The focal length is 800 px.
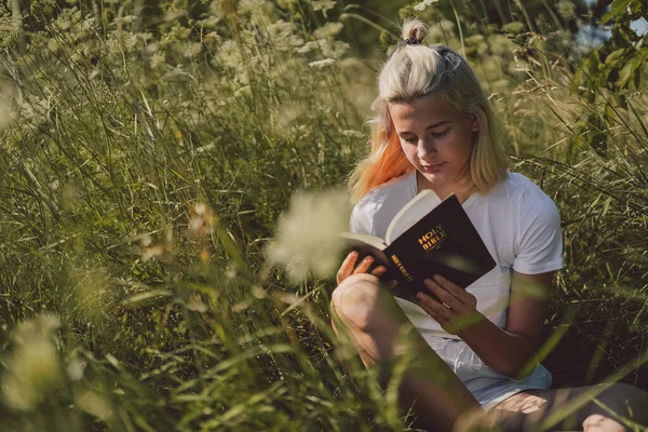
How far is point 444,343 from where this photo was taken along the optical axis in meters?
2.18

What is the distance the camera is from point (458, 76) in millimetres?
2113

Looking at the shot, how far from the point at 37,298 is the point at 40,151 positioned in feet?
1.85

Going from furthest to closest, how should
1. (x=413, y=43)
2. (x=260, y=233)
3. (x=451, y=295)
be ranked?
(x=260, y=233)
(x=413, y=43)
(x=451, y=295)

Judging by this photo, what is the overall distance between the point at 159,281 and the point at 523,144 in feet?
5.91

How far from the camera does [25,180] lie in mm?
2336

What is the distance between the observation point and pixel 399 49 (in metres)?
2.25

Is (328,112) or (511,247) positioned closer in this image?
(511,247)

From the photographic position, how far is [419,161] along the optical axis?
2131mm

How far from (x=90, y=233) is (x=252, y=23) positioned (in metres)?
1.39

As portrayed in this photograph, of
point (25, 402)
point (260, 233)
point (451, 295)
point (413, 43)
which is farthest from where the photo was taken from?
point (260, 233)

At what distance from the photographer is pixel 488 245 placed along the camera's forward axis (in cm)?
217

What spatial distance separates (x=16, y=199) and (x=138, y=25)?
3.33 ft

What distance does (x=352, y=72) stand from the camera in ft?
13.4

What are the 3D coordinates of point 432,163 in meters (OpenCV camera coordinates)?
(0.29, -0.14, 2.10)

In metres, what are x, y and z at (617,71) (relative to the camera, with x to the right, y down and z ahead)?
(0.90, -0.44, 2.44)

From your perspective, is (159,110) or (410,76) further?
(159,110)

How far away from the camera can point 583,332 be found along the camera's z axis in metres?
2.39

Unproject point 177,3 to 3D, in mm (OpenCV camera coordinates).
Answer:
(-513, -744, 2797)

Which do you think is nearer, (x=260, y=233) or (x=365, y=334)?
(x=365, y=334)

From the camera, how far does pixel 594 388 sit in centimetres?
180

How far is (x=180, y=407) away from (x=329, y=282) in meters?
1.09

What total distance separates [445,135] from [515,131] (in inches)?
55.1
